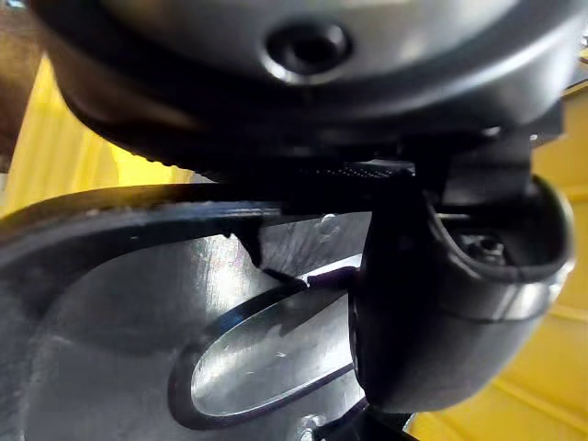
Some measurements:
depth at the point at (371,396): 8.1 cm
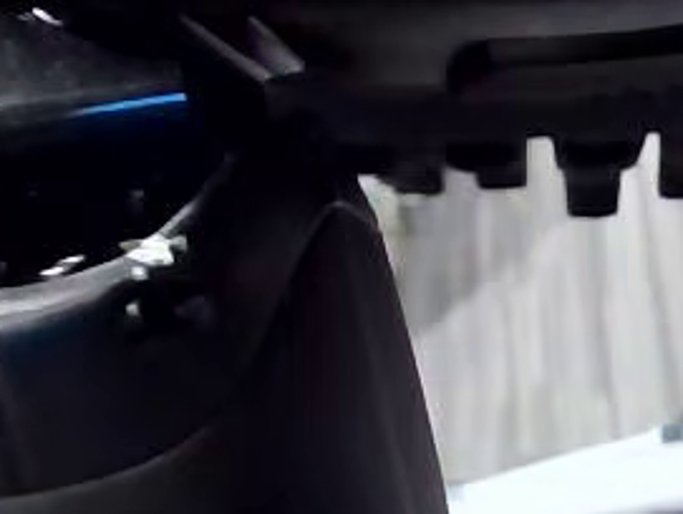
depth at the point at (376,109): 6.9 cm
